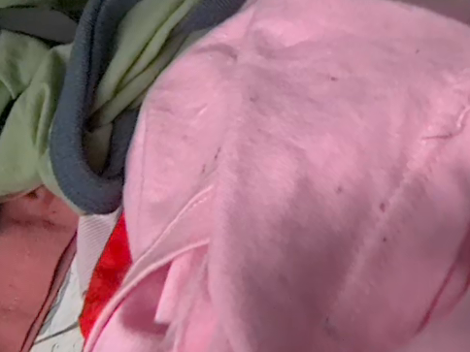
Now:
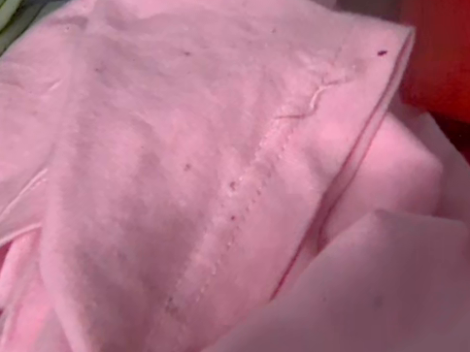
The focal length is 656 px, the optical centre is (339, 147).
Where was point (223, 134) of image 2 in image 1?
[372, 156]
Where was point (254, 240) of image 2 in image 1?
[406, 261]
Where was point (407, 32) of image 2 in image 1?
out of view
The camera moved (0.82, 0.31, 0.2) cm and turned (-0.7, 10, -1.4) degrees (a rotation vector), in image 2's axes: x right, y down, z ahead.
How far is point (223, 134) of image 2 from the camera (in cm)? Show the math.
Same point in image 1: (372, 156)
Lens distortion: small
With the camera's turn undone = (372, 156) rotated by (0.7, -10, 1.4) degrees = (257, 147)
Disparity in x = 257 − 223 = 34 px
Pixels from centre = 257 − 339 = -82 px
Depth = (focal length × move right − pixels from centre × move ahead) / disparity = (656 × 0.82 − (-82) × 0.2) / 34 = (537.92 − (-16.4)) / 34 = 554.32 / 34 = 16.3 cm
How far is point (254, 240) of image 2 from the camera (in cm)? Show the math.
Same point in image 1: (406, 261)
Lens distortion: small, but non-square pixels can throw off triangulation
Depth by eye ≈ 15.7 cm
